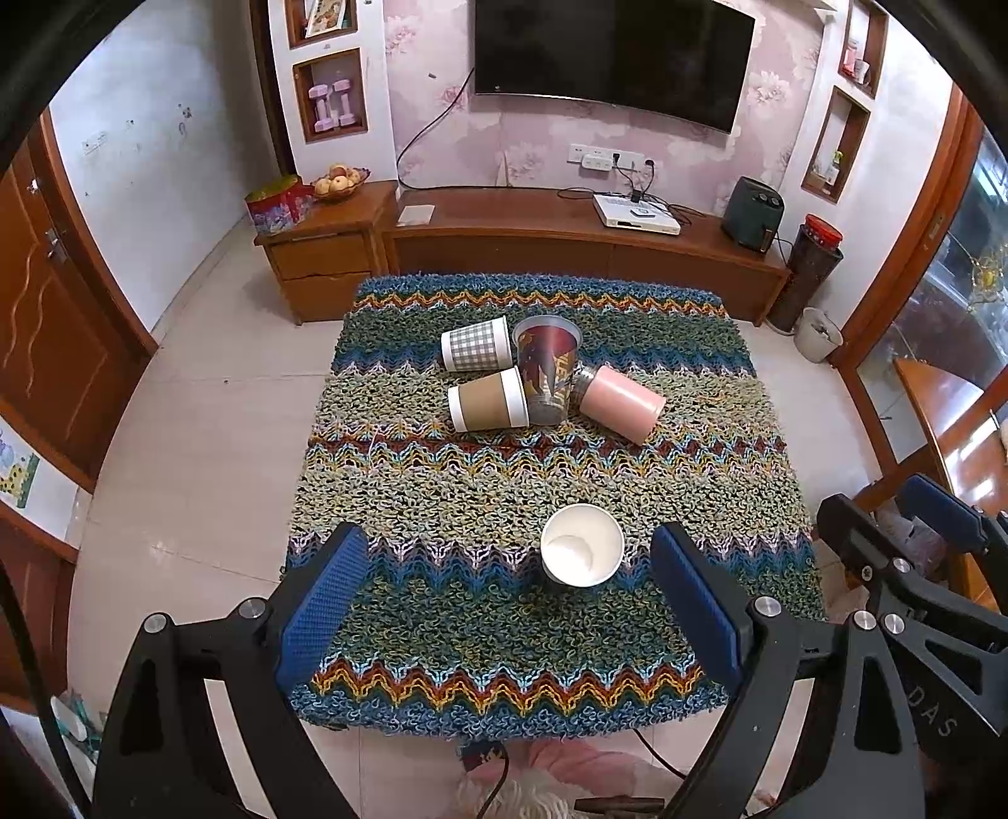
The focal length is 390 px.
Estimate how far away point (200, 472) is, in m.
1.103
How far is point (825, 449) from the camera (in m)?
1.228
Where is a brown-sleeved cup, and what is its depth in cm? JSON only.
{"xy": [489, 399], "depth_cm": 42.0}
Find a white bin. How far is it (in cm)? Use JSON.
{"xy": [818, 334], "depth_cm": 136.9}
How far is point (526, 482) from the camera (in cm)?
42.9
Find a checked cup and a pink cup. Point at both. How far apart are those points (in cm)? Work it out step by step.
Checked cup: at (476, 344), depth: about 46.9 cm
Pink cup: at (621, 402), depth: about 42.4 cm
Offset across the image: about 18.1 cm
Depth offset = 46.9 - 42.4 = 4.5 cm
Distance = sqrt(offset across the image^2 + depth offset^2) = sqrt(18.1^2 + 4.5^2) = 18.7 cm
